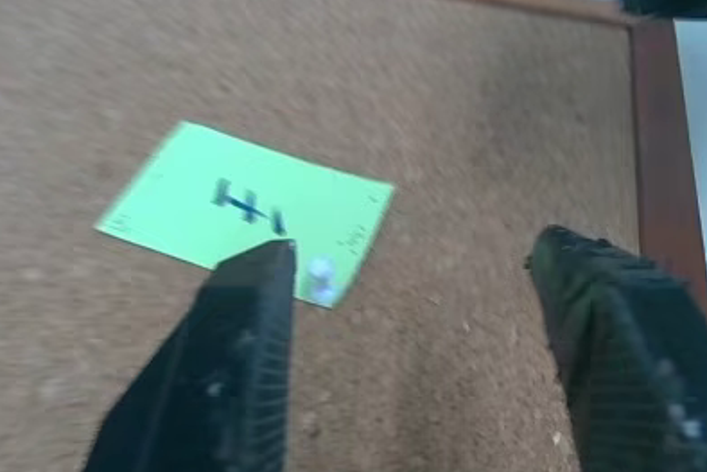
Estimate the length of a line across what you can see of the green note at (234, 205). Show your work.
Real span ≈ 7.4 cm
Edge pixels: (138, 174), (369, 249)
Span in pixels = √((369 - 138)² + (249 - 174)²) = 243 px
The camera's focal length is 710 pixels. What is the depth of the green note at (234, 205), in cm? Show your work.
Depth = focal length · real span / span in pixels = 710 · 7.4 / 243 = 21.6 cm
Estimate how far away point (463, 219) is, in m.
0.208
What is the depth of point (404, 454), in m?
0.159
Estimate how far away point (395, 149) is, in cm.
22.8
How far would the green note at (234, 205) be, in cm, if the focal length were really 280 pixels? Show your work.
Depth = focal length · real span / span in pixels = 280 · 7.4 / 243 = 8.5 cm
